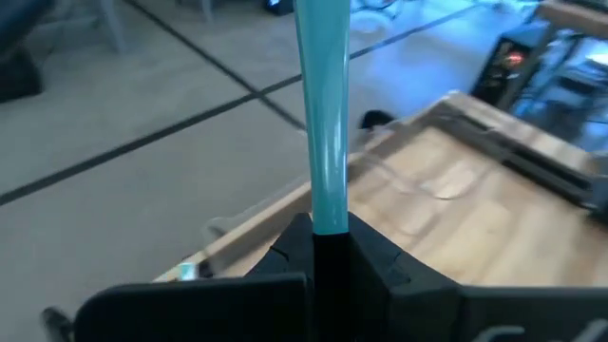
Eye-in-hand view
Assess if the blue utensil handle at (320, 113) is at a larger distance from the camera than pixel (248, 173). (Y/N)

N

Say the depth of pixel (278, 183). (in cm) Just the number.

166

So how far is the blue utensil handle at (320, 113) from pixel (248, 173)? (in cm) Just the number.

165

Seen from the camera, which is farther off, pixel (437, 95) or pixel (131, 112)?

pixel (437, 95)

